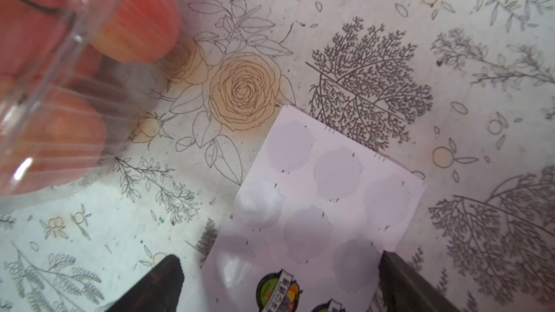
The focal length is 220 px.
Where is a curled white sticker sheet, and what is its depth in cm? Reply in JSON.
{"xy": [327, 201], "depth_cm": 10.4}
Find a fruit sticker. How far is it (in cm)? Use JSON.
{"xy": [277, 294], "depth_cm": 10.3}
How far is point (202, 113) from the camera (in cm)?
11.5
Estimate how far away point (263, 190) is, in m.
0.11
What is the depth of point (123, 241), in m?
0.12
